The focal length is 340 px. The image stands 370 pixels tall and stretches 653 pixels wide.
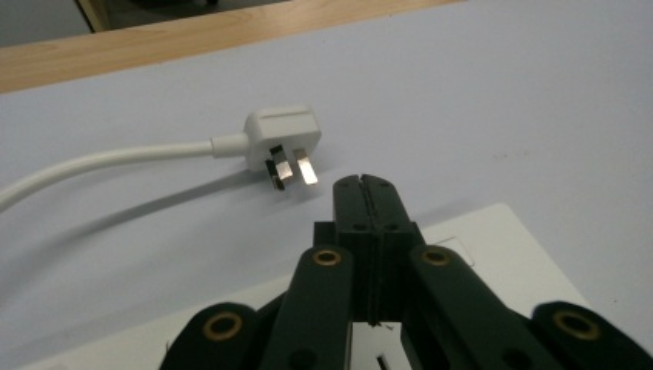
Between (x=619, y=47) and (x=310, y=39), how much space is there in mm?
278

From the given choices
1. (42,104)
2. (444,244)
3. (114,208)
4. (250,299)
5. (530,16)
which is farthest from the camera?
(530,16)

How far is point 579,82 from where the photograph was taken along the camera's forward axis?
0.859ft

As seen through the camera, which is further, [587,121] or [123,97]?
[587,121]

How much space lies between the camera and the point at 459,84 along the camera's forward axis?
0.816ft

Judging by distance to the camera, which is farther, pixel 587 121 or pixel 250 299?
pixel 587 121

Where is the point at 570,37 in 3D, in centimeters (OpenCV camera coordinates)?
(22.2, -13.4, 30.2)

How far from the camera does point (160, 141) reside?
195mm

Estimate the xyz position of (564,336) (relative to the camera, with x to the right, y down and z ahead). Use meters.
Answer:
(0.039, 0.025, 0.054)

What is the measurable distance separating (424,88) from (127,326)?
22.6 cm

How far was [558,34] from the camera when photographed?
30.4 cm

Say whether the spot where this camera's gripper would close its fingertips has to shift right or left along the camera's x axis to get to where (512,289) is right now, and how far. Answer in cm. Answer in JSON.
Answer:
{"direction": "right", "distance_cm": 6.3}

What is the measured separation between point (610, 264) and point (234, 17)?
1.124 feet

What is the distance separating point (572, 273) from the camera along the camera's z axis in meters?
0.16

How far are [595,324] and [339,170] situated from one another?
0.14m

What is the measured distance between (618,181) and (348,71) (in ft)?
0.61

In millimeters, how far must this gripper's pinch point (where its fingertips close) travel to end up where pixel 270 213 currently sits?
70

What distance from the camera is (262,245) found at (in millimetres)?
161

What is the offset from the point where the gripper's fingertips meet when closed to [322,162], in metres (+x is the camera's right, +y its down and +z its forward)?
(-0.012, -0.021, 0.081)

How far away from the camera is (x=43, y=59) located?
264 mm

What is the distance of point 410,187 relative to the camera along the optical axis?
0.619ft

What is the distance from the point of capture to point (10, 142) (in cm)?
18.6

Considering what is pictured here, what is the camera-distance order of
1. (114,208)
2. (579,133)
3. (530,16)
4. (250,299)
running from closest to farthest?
(250,299) < (114,208) < (579,133) < (530,16)

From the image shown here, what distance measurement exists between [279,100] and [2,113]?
16.4 centimetres

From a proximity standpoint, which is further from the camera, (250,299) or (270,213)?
(270,213)

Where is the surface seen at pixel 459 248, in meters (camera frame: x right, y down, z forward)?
(0.055, 0.027, 0.139)

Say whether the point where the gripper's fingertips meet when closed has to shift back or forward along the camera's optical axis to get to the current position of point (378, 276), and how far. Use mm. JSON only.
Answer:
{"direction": "back", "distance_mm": 35}
